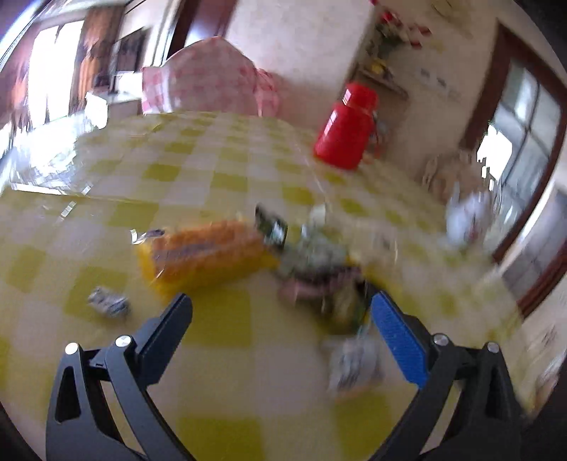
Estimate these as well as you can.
Operator: Should the small silver-wrapped sweet go left or right if it is to be horizontally centred in this photo?
1: left 2: right
Robot: 2
Operator: For the long orange-yellow plastic-wrapped packet to end up at the small silver-wrapped sweet, does it shift right or left?
1: right 2: left
Robot: 2
Operator: Compared with 0.85 inches, is the long orange-yellow plastic-wrapped packet narrower?
1: No 2: Yes
Robot: 1
